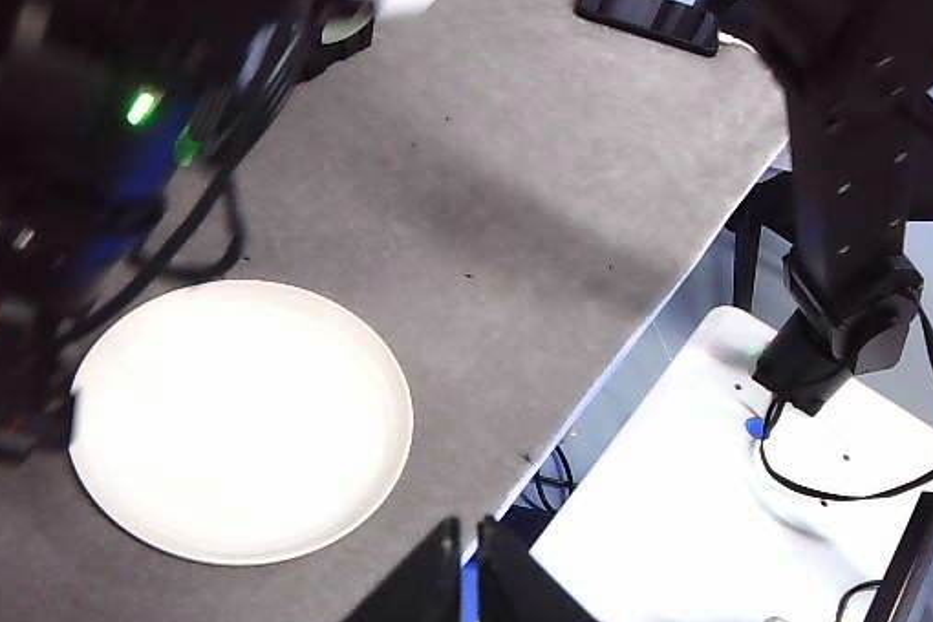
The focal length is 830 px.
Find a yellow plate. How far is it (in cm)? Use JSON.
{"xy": [242, 423], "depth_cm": 51.2}
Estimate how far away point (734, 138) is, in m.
0.81
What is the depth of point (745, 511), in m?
0.56
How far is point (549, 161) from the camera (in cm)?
72.8
